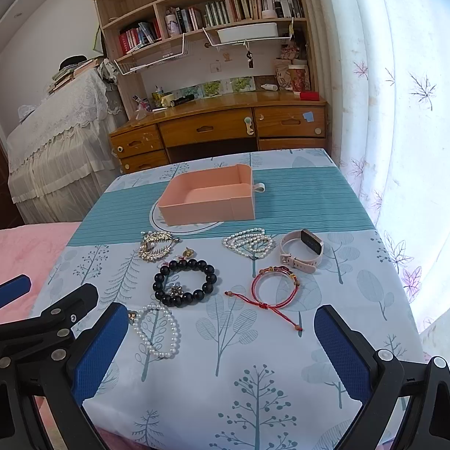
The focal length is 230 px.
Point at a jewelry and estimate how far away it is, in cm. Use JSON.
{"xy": [177, 298], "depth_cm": 29.3}
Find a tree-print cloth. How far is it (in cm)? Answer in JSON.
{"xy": [249, 391], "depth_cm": 20.1}
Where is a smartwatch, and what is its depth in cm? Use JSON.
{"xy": [308, 238], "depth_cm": 31.5}
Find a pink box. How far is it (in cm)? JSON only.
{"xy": [200, 187], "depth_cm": 50.3}
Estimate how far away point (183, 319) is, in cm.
28.1
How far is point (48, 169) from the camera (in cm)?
123.5
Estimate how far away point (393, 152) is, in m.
0.33
